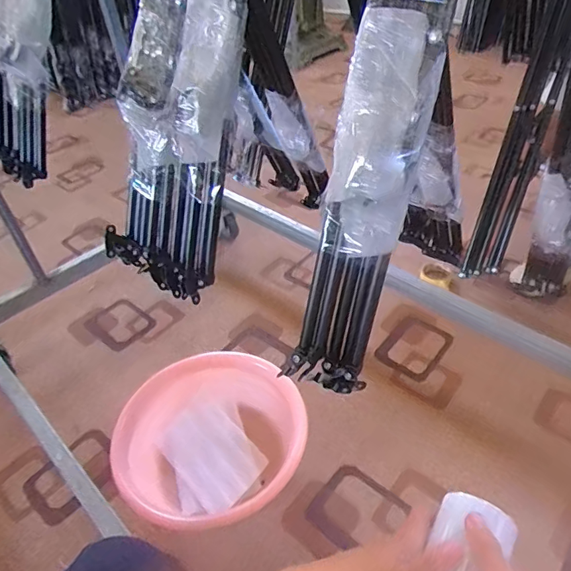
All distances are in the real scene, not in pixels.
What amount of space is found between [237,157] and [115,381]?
647 mm

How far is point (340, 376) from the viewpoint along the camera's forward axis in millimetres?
353

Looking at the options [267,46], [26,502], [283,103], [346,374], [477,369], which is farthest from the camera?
[477,369]

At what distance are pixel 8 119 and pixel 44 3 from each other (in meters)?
0.20

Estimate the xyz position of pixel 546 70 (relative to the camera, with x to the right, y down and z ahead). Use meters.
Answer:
(0.324, -0.266, 0.582)

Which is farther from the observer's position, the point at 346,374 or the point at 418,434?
the point at 418,434

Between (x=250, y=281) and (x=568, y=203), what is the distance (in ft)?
3.25

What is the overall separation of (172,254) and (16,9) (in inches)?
16.80

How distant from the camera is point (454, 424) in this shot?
39.63 inches

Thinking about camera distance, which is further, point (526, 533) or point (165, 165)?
point (526, 533)

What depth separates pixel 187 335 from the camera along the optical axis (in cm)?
126.2

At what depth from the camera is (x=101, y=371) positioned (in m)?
1.18

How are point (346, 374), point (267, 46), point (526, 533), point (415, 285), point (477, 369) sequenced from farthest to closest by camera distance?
point (415, 285), point (477, 369), point (526, 533), point (267, 46), point (346, 374)

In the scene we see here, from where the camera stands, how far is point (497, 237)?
671 mm

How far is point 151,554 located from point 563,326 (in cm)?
116.0

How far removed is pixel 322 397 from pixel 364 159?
2.728ft

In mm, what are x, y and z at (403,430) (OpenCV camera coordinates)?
(256, 313, 1015)

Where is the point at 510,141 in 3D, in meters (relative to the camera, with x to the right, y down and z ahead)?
(0.299, -0.191, 0.623)

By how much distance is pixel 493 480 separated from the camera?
0.90 m

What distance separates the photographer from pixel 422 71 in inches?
10.93

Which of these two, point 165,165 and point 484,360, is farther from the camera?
point 484,360

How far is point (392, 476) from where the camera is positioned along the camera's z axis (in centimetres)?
93.3

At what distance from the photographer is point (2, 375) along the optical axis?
0.99 m
